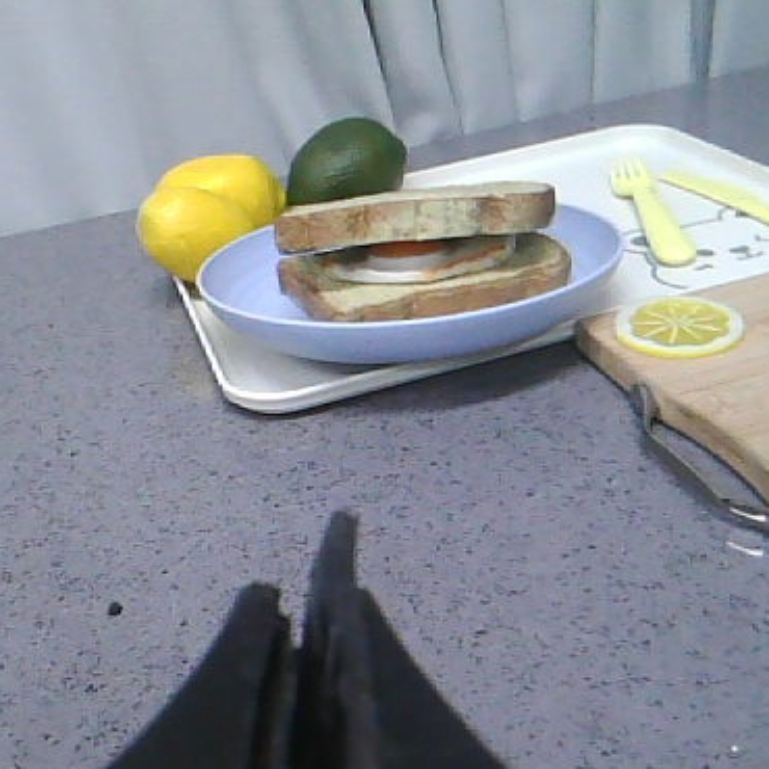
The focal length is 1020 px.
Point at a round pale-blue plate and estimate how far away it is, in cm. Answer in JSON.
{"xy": [237, 281], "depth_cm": 58.4}
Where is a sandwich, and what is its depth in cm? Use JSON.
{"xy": [441, 250], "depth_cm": 50.7}
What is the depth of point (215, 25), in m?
0.75
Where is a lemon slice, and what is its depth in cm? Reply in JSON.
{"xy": [668, 327], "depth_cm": 47.8}
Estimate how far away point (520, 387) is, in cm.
49.1
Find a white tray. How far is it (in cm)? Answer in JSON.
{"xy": [269, 381], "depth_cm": 52.1}
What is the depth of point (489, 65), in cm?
82.4
